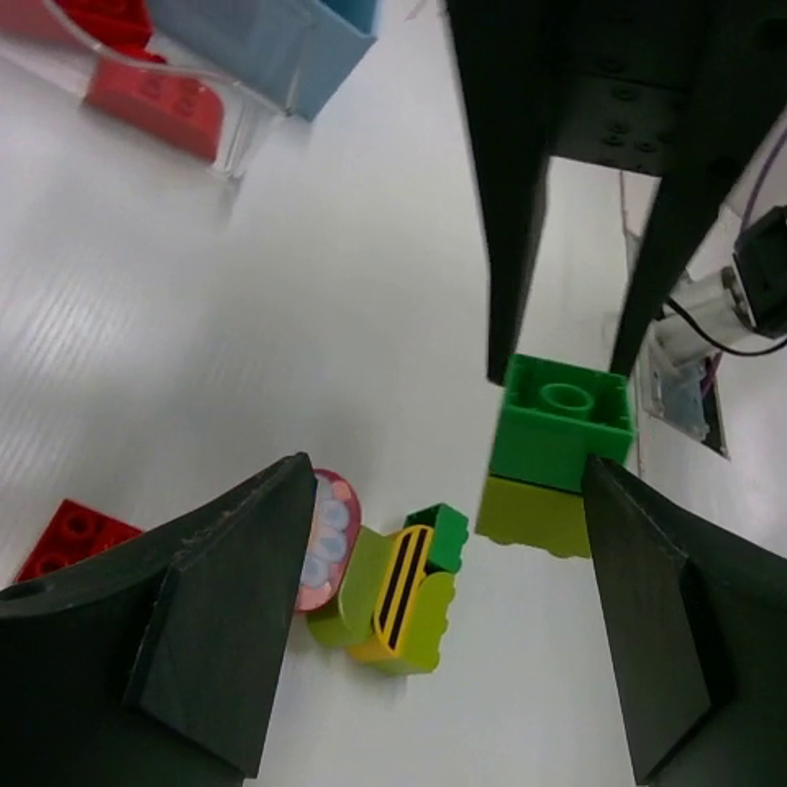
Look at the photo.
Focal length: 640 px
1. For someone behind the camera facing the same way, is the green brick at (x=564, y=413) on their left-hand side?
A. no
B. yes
A. no
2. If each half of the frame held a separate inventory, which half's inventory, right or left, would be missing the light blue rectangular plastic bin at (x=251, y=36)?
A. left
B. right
B. right
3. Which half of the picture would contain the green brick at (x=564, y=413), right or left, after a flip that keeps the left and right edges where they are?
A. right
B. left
A. right
